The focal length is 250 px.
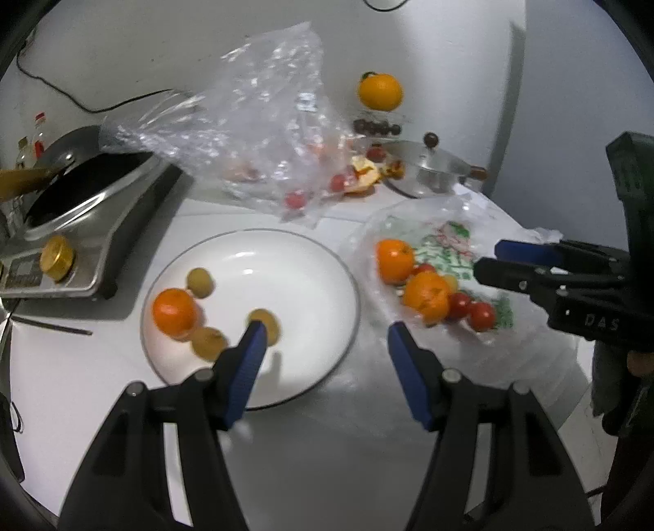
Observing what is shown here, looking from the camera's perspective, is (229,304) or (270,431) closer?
(270,431)

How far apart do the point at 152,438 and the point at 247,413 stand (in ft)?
0.352

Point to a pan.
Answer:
[82,196]

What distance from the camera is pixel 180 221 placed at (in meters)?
0.313

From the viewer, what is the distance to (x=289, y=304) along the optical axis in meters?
0.211

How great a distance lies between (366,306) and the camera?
7.95 inches

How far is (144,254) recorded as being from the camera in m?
0.256

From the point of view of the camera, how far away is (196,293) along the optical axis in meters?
0.196

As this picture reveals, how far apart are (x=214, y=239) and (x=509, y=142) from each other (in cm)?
69.3

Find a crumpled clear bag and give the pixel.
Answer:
[254,123]

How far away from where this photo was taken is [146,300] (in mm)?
168

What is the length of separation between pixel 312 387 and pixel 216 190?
0.362 metres

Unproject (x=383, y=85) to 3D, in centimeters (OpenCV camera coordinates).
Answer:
(11.9, -36.4, 40.7)

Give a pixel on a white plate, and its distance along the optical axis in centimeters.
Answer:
(311, 266), 23.0 centimeters

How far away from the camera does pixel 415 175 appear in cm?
36.2

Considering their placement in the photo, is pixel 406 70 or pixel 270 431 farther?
pixel 406 70

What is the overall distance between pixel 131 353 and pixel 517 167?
791 mm

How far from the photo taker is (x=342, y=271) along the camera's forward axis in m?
0.211

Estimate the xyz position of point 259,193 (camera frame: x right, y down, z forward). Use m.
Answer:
(-0.090, -0.095, 0.322)

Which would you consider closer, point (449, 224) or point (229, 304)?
point (229, 304)
